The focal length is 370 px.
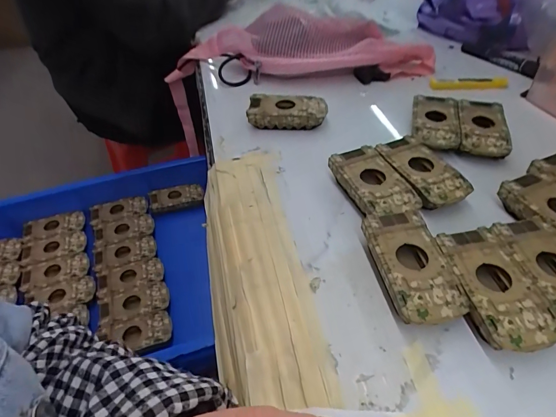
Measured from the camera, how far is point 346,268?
309mm

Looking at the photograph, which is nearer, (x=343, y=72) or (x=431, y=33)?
(x=343, y=72)

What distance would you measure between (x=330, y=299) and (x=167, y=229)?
0.44 metres

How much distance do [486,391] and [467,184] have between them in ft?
0.60

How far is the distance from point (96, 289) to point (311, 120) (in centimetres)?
40.4

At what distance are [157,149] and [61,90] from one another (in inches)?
10.12

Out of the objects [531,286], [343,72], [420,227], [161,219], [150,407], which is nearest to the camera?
[150,407]

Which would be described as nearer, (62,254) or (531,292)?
(531,292)

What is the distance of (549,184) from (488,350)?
0.582 feet

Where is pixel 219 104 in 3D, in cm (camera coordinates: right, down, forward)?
(-7.4, -13.1, 46.4)

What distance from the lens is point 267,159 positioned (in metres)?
0.42

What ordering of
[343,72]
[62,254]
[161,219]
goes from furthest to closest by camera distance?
[161,219] → [62,254] → [343,72]

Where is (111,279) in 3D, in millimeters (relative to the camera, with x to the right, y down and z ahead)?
(-256, 110, 568)

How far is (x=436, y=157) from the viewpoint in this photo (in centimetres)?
37.3

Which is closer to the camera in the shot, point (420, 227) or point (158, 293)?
point (420, 227)

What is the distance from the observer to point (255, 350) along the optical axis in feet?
0.83

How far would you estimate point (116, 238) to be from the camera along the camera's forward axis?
0.62m

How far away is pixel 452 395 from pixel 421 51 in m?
0.48

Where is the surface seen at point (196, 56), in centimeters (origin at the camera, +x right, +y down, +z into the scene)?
(-13.5, -25.2, 61.2)

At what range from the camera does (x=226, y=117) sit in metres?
0.45

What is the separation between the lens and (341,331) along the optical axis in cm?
27.0

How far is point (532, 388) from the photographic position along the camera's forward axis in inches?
9.33

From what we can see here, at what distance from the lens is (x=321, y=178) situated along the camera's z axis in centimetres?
38.6
